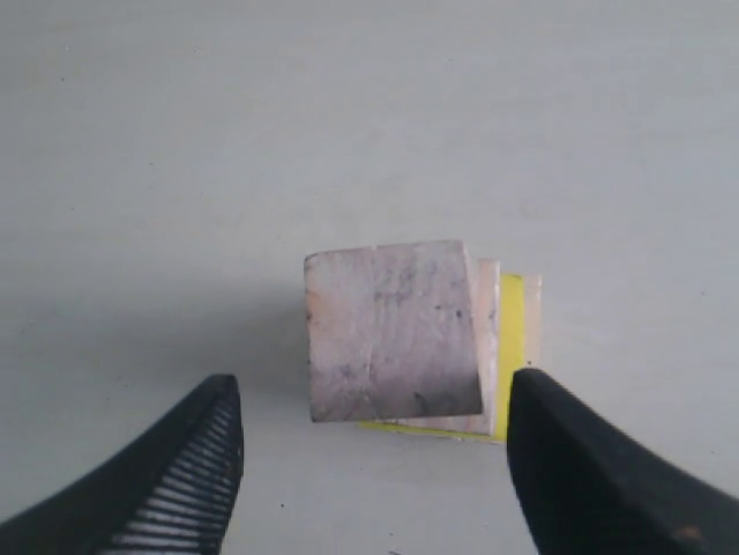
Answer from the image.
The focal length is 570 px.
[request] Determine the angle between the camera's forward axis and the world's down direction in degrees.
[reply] 17
